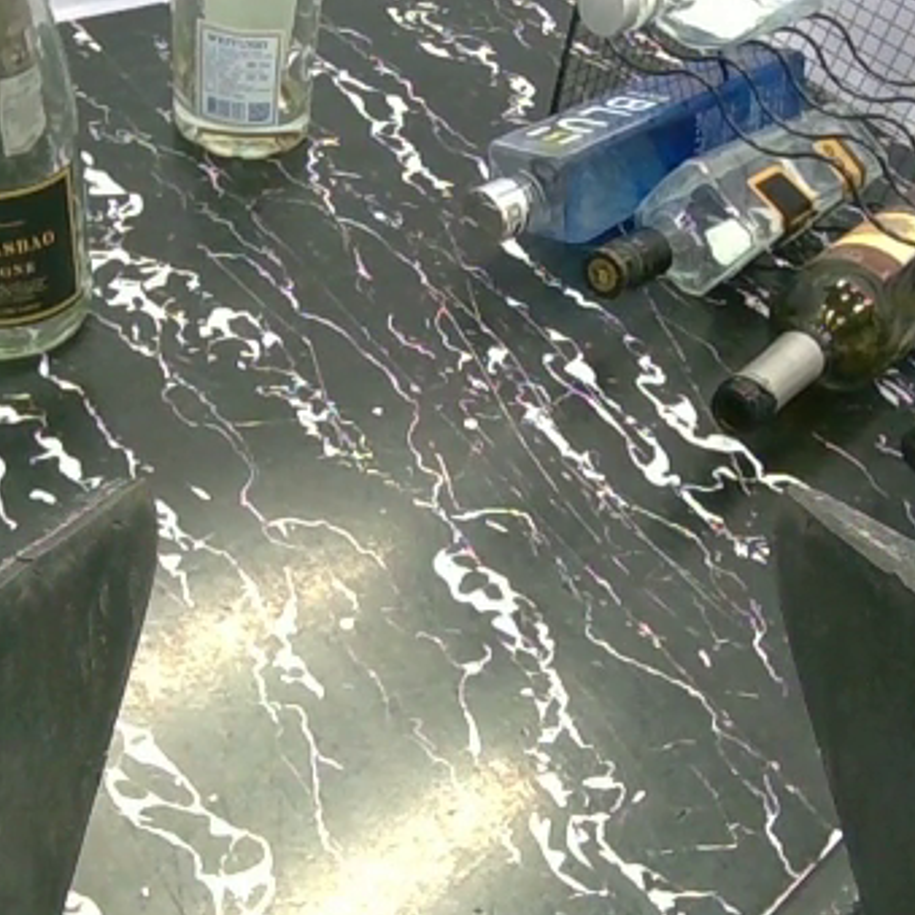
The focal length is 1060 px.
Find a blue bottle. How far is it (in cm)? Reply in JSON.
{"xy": [570, 176], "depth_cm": 60.6}
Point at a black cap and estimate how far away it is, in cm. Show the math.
Pixel: (638, 257)
Opposite edges: (586, 280), (668, 245)
Span in pixels = sqrt((668 - 586)^2 + (280 - 245)^2) = 89 px
Actual span: about 5.0 cm
Depth = focal length * actual span / span in pixels = 1060 * 5.0 / 89 = 59.6 cm
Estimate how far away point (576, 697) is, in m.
0.458
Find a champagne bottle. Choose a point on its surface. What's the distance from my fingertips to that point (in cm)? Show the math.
Where the fingertips would meet: at (463, 510), depth: about 14.9 cm
Champagne bottle: at (859, 306), depth: about 56.8 cm
Ahead = object depth - fingertip depth = 56.8 - 14.9 = 41.9 cm
Right of the fingertips: about 20.8 cm
Down from the fingertips: about -5.8 cm
Total distance = sqrt(ahead^2 + right^2 + down^2) = sqrt(41.9^2 + 20.8^2 + (-5.8)^2) = 47.1 cm
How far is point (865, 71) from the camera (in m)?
0.876
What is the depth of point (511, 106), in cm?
77.8
